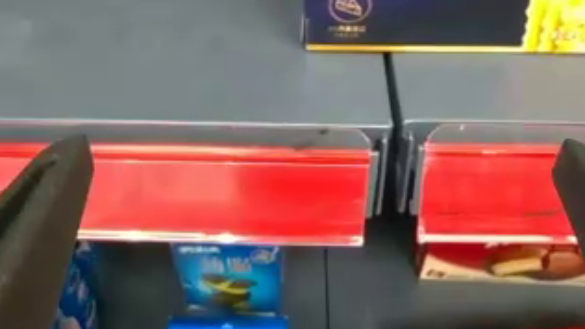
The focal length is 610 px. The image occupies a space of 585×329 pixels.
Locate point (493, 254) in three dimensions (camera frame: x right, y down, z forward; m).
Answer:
(0.206, 0.092, 0.620)

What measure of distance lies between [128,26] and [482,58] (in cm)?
15.6

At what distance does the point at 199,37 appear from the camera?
267 mm

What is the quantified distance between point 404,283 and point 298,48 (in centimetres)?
44.5

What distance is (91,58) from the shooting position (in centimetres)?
25.8

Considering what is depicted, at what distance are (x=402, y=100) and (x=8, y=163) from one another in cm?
15.5

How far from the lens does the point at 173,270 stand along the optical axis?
65.3cm

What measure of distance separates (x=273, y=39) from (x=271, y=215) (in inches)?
3.14

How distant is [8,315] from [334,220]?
16.6 cm

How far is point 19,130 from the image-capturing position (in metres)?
0.232

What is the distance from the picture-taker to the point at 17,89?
0.244 meters

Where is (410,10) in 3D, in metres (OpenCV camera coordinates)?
(0.047, -0.062, 0.243)

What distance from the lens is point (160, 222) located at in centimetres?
24.1

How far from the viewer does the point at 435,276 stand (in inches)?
25.64

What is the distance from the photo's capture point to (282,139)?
232 millimetres

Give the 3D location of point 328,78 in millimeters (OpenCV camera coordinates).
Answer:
(15, -35, 250)

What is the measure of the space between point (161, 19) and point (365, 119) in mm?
109

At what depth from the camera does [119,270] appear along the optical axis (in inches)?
25.74
